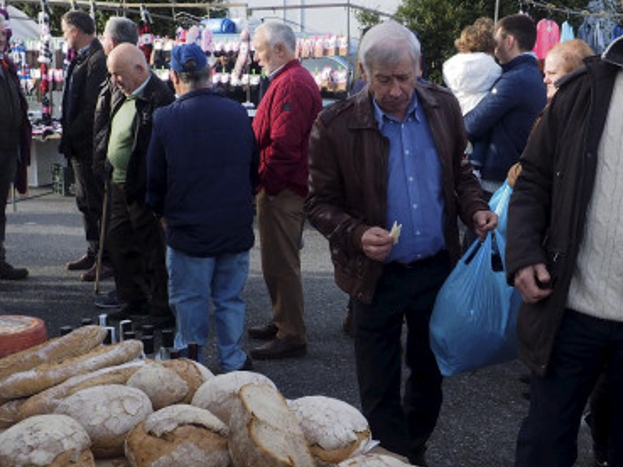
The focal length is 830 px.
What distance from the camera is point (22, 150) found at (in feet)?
23.5

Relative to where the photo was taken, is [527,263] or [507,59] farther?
[507,59]

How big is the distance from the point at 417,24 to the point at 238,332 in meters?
16.8

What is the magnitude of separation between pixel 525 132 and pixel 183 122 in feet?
6.20

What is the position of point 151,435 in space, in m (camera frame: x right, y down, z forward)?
(-0.34, 0.43, 1.80)

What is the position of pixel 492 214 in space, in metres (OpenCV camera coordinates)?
(0.66, -0.07, 2.99)

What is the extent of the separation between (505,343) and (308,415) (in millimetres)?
1530

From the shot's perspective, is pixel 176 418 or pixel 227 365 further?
pixel 227 365

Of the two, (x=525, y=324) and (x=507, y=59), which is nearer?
(x=525, y=324)

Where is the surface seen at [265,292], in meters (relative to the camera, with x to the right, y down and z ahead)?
(-0.35, 0.47, 6.61)

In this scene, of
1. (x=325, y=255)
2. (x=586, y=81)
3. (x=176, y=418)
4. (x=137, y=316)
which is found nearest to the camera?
(x=176, y=418)

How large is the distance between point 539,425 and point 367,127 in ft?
4.07

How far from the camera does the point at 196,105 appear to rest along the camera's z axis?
4366 mm

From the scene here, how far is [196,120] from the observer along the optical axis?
14.2 feet

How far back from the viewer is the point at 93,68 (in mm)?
6234

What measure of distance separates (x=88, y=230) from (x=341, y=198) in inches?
164

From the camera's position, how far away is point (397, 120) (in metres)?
3.12

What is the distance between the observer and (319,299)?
6512 millimetres

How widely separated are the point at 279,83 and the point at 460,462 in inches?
95.5

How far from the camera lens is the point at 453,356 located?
122 inches

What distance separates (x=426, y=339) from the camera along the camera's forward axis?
3.26 m

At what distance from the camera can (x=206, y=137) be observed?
4.33 m

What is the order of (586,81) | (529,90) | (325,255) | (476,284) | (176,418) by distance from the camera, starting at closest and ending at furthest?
(176,418) → (586,81) → (476,284) → (529,90) → (325,255)
